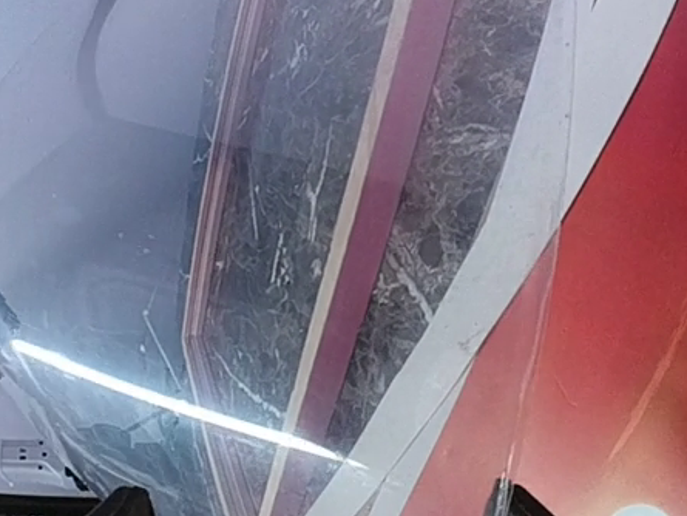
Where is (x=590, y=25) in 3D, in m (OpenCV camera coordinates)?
(0.070, -0.064, 0.128)

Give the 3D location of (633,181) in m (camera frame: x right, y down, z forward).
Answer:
(0.072, -0.019, 0.117)

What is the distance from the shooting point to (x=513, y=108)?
0.546 ft

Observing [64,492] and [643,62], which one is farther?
[64,492]

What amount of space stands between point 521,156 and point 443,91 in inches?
2.39

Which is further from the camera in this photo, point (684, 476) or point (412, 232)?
point (412, 232)

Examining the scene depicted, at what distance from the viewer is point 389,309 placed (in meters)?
0.230

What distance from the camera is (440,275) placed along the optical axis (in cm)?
19.7

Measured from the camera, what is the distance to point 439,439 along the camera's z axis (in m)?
0.183

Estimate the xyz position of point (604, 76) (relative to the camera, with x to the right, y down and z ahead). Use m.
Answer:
(0.070, -0.048, 0.125)

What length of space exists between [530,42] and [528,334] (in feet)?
0.309

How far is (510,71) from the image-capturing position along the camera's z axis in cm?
16.7

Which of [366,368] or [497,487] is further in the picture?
[366,368]

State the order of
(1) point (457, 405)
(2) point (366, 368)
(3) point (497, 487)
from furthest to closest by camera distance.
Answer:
1. (2) point (366, 368)
2. (1) point (457, 405)
3. (3) point (497, 487)

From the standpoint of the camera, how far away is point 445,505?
175 mm

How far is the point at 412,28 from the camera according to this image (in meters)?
0.222

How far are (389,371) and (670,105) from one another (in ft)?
0.512

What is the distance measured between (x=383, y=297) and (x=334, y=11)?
18.4cm

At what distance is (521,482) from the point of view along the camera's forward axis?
0.471ft

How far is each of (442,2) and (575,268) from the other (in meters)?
0.130

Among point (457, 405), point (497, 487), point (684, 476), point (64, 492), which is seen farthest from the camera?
point (64, 492)

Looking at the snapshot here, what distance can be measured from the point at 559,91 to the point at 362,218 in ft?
0.432

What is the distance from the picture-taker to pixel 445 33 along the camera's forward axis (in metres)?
0.201
